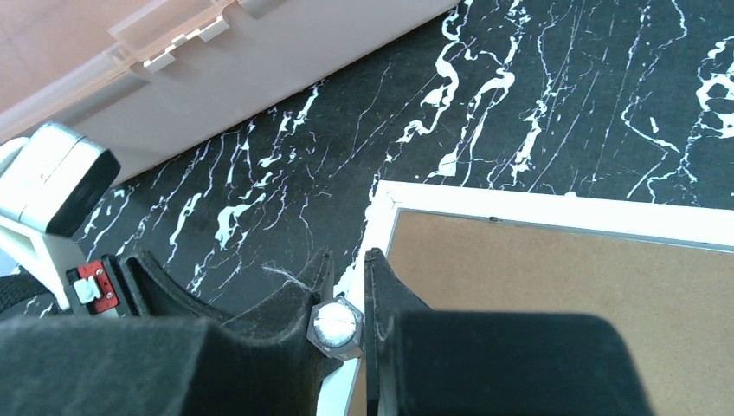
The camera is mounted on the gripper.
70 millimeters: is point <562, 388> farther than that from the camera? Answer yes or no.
No.

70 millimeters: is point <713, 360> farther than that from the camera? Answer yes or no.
Yes.

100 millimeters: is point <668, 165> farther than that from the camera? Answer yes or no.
Yes.

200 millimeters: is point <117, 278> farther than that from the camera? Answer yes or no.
No.

